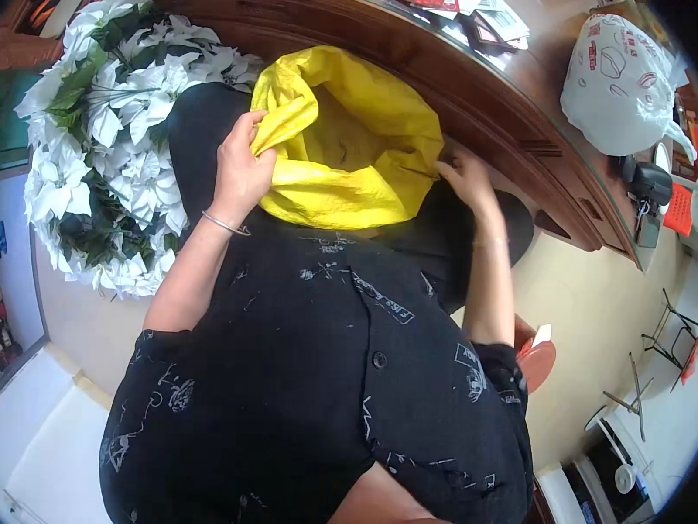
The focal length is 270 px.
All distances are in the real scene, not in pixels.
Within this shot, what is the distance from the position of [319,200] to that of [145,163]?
36.1cm

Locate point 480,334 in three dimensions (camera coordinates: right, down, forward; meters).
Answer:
(0.191, 0.102, 0.344)

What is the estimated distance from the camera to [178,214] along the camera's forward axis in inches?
19.95

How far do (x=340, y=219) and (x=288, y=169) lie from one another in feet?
0.437

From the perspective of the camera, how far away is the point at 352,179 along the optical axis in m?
0.369

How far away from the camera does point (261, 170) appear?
0.900 ft

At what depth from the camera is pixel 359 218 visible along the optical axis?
455 mm

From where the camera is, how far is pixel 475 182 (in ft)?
1.210

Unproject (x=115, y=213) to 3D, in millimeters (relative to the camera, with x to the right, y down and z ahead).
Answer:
(-519, -112, 424)

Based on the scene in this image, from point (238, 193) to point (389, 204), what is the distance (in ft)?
0.888

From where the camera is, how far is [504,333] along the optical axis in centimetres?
32.7

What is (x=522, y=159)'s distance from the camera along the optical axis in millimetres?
463

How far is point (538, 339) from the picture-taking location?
0.633 meters

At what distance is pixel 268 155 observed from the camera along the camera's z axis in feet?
0.950

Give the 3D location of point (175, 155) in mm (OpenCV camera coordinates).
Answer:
(-255, -161, 314)
